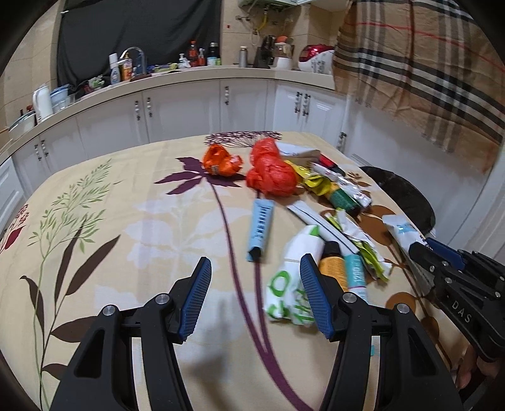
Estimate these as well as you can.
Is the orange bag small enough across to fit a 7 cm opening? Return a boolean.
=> True
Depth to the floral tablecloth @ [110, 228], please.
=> About 18.3 cm
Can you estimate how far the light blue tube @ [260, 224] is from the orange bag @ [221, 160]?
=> About 12.1 cm
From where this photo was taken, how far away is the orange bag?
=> About 25.3 cm
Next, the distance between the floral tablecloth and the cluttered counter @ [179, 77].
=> About 96.7 cm
